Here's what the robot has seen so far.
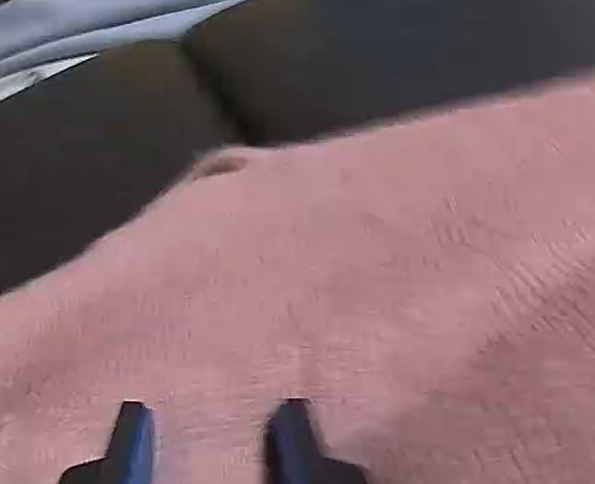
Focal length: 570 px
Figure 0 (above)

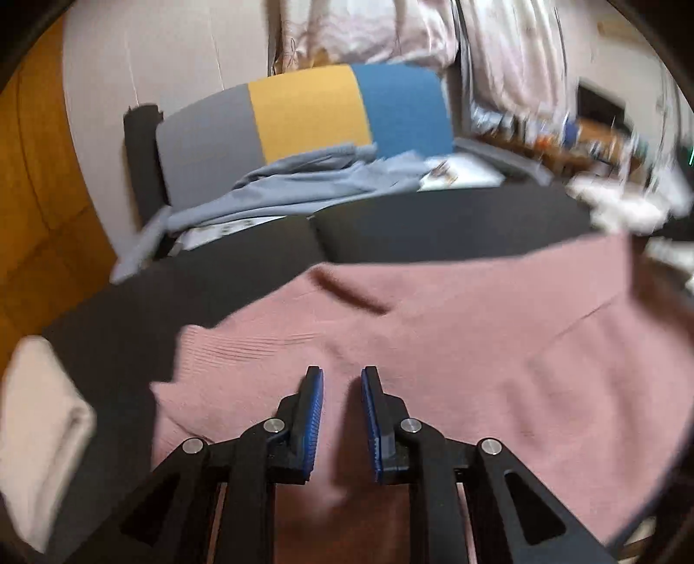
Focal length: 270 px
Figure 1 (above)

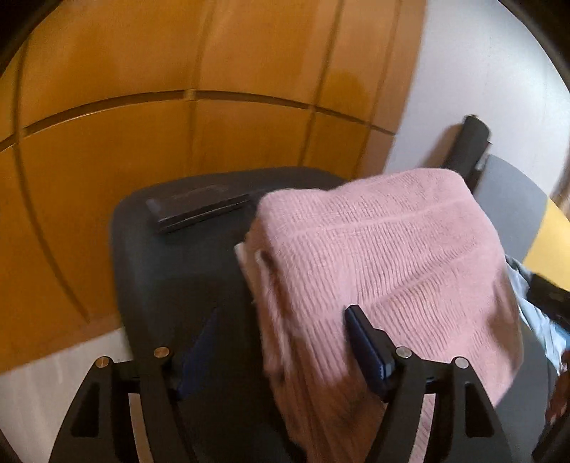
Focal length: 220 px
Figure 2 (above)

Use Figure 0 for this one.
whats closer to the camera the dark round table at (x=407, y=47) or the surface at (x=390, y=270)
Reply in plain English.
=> The closer one is the surface at (x=390, y=270).
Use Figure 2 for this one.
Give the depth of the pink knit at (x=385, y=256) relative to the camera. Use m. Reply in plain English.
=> Maybe 0.123m.
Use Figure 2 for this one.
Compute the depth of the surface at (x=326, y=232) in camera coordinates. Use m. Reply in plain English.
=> The depth is 0.123m.
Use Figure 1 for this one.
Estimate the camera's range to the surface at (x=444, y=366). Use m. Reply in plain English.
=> Maybe 0.141m.
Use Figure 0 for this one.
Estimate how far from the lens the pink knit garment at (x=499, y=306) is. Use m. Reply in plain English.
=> Maybe 0.137m.
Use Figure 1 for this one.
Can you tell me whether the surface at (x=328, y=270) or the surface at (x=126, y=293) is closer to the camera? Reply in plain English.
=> Going with the surface at (x=328, y=270).
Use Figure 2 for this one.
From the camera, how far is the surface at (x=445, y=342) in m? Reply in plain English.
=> About 0.088m.
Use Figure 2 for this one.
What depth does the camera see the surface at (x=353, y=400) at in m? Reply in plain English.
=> Roughly 0.075m from the viewpoint.
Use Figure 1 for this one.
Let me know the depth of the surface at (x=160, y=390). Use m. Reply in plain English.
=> Roughly 0.149m.
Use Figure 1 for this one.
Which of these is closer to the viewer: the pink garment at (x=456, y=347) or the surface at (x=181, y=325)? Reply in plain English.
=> Going with the pink garment at (x=456, y=347).
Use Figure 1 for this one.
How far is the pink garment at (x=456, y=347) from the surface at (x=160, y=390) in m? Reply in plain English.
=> 0.198m
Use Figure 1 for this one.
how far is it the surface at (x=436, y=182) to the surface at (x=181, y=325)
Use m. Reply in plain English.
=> roughly 0.750m
